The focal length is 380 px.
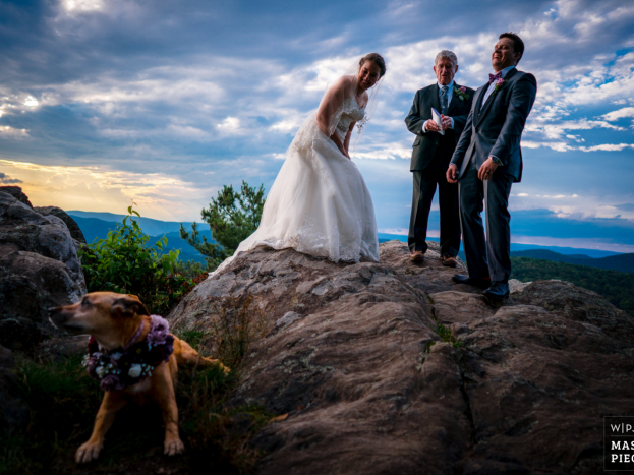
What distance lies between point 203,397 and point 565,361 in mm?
2863

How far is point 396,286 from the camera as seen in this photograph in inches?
173

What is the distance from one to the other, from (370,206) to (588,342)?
3470 mm

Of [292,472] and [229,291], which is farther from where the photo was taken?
[229,291]

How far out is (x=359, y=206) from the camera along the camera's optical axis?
5.94 metres

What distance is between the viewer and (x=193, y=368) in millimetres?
3085

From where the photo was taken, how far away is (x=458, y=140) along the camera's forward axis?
652 centimetres

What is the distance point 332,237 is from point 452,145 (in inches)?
135

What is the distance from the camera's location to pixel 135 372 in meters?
2.51

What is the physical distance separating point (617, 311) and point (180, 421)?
17.0ft

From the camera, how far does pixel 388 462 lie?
2001mm

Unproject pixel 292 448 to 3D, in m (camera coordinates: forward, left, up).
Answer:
(2.24, 0.14, -1.25)

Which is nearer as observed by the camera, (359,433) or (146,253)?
(359,433)

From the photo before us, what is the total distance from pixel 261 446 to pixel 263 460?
0.12 m

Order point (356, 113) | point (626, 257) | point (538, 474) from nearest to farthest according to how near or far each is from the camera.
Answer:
1. point (538, 474)
2. point (356, 113)
3. point (626, 257)

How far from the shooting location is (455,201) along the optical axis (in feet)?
23.3

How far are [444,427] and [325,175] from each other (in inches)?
164

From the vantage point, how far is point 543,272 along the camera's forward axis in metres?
11.7

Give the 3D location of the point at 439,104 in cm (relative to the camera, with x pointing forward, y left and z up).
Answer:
(722, -235, 257)

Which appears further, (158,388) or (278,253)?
(278,253)

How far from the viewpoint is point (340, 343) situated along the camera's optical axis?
321 centimetres

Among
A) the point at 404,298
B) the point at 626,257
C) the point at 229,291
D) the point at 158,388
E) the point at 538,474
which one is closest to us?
the point at 538,474

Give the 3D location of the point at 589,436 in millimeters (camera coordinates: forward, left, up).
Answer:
(2154, -1578, -1154)
